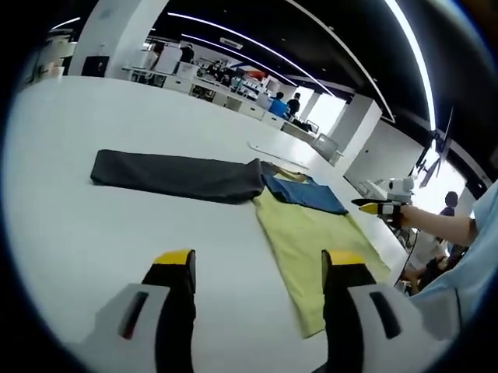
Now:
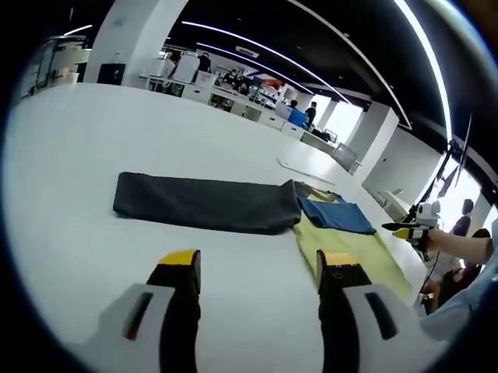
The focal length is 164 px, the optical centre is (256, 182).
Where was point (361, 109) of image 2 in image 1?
[344, 101]
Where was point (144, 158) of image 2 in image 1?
[120, 139]
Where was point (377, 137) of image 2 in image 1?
[359, 129]
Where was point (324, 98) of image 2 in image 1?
[307, 90]
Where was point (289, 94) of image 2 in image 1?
[271, 85]
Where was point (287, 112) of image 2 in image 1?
[268, 102]
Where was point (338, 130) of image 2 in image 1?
[319, 121]
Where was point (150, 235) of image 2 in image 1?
[118, 199]
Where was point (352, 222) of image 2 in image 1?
[322, 202]
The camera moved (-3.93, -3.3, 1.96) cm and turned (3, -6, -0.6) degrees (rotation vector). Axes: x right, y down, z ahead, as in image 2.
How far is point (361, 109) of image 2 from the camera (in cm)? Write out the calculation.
Same point in image 1: (344, 101)
Lens distortion: too large to triangulate
Estimated depth ~ 442.5 cm
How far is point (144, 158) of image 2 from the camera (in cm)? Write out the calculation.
Same point in image 1: (120, 139)
Lens distortion: too large to triangulate
Estimated depth ~ 25.0 cm
